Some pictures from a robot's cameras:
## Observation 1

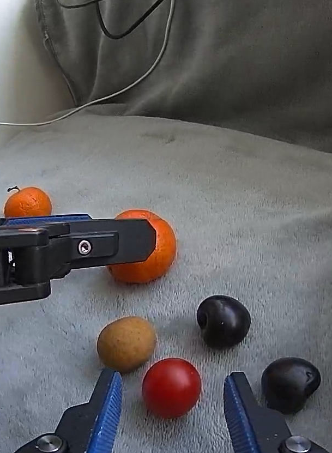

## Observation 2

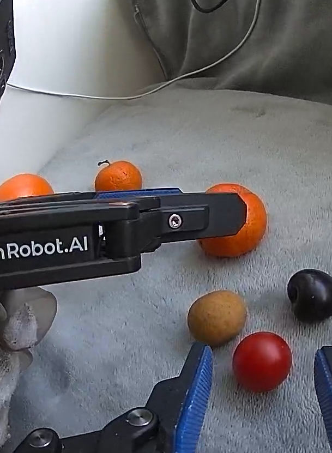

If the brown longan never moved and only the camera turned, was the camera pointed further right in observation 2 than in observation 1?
No

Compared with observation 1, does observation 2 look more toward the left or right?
Left

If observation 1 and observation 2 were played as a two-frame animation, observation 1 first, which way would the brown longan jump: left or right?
Right

